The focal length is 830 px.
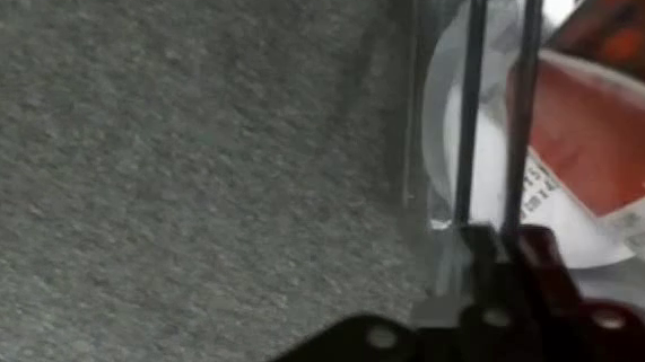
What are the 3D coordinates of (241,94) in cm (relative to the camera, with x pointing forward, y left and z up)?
(24.0, 2.3, 2.5)

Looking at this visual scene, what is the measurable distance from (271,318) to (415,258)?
5.1cm

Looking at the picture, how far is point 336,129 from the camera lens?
0.823 ft

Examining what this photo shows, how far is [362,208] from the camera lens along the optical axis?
0.262 metres

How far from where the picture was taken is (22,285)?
0.795ft

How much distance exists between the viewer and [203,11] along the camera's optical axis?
0.753 feet

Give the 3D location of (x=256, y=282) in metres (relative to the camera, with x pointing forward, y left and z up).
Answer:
(0.261, 0.020, -0.032)

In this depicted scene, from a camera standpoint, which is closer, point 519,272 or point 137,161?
point 519,272

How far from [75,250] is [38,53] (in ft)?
0.189

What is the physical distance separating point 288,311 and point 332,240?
2.8 cm

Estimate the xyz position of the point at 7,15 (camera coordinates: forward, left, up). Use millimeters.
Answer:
(217, 80, 42)

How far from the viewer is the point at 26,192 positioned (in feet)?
0.766

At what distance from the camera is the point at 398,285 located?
0.904 ft

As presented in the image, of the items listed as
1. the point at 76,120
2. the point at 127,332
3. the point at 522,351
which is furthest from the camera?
the point at 127,332

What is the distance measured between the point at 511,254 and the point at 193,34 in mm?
118

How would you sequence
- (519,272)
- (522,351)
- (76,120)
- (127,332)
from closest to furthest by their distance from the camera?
(522,351) < (519,272) < (76,120) < (127,332)

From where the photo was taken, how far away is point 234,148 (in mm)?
245

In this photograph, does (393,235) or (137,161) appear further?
(393,235)

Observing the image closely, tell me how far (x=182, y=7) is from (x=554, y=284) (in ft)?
0.439

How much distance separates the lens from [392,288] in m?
0.275

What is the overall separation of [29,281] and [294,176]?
8.2 cm

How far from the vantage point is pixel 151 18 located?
227mm

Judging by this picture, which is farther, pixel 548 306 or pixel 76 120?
pixel 76 120
